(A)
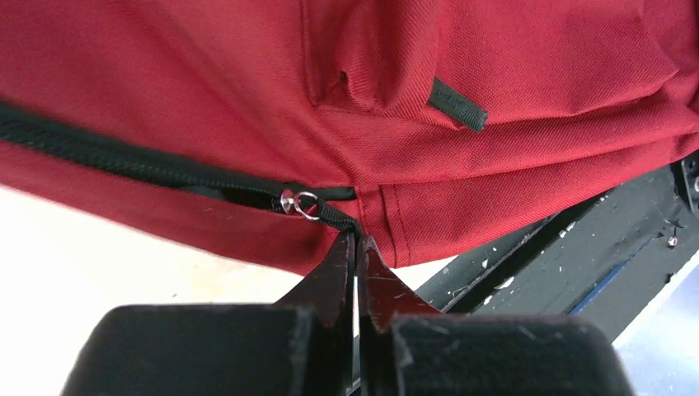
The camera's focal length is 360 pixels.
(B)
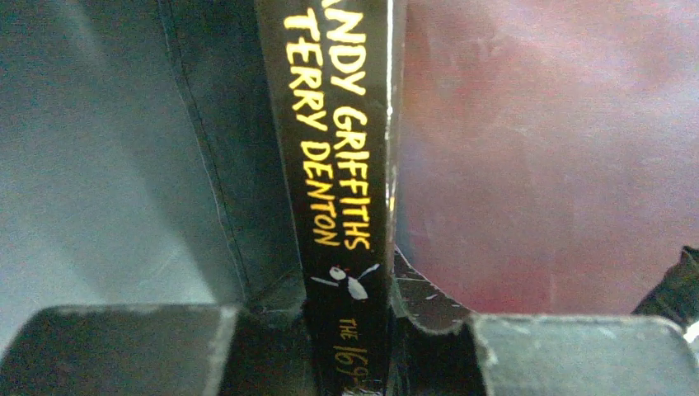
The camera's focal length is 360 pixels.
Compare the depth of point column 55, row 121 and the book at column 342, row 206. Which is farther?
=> point column 55, row 121
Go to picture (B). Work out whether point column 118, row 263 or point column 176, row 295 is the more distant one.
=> point column 176, row 295
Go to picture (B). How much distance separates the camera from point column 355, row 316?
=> 0.085 metres
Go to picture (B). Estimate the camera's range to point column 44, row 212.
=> 0.103 metres
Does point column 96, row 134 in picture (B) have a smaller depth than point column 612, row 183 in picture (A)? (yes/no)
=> yes
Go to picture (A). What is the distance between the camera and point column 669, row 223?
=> 0.297 metres
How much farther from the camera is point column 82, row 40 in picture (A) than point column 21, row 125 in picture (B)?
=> 0.026 metres
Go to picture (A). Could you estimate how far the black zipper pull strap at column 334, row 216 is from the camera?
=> 0.162 metres
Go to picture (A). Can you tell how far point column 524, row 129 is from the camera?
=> 0.179 metres
